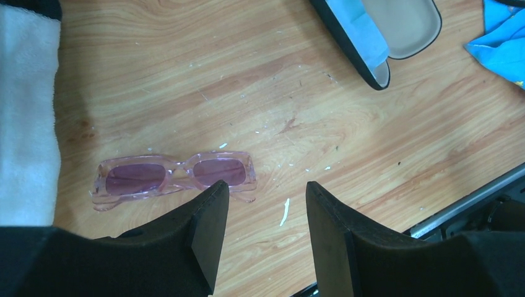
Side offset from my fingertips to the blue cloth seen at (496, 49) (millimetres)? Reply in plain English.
The lateral shift required before the jaws line up with the blue cloth seen at (496, 49) is 278 mm to the right.
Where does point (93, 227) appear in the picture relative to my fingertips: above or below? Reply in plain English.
In the picture, point (93, 227) is below the fingertips.
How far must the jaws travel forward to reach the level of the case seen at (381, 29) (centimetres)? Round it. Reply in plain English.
To be level with the case seen at (381, 29), the gripper must still advance 21 cm.
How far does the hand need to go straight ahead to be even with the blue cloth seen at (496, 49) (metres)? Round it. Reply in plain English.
The forward offset of the blue cloth seen at (496, 49) from the gripper's fingertips along the gripper's pointing direction is 0.23 m.
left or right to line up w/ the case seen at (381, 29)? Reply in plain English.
For alignment with the case seen at (381, 29), the direction of travel is right.
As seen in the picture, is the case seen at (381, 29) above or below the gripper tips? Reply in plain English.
In the picture, the case seen at (381, 29) is above the gripper tips.
